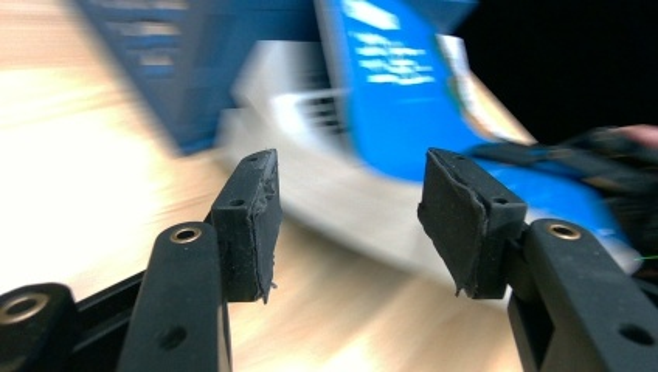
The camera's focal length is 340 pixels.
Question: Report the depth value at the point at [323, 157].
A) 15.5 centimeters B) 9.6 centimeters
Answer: A)

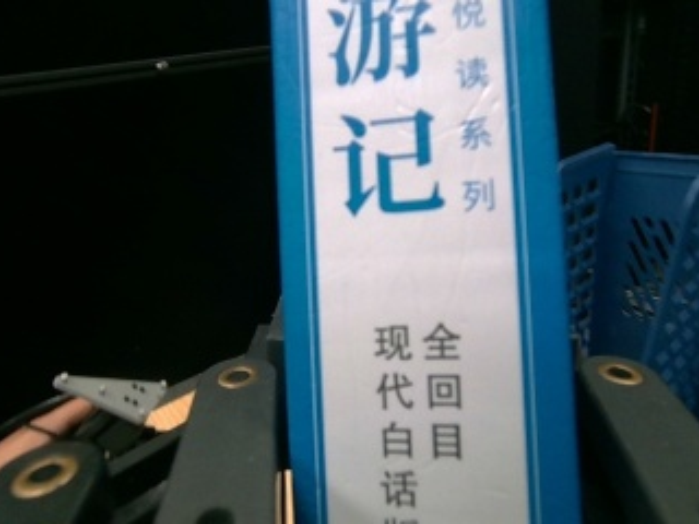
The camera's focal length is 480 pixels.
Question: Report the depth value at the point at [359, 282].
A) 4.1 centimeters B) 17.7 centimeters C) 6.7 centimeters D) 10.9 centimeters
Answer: C)

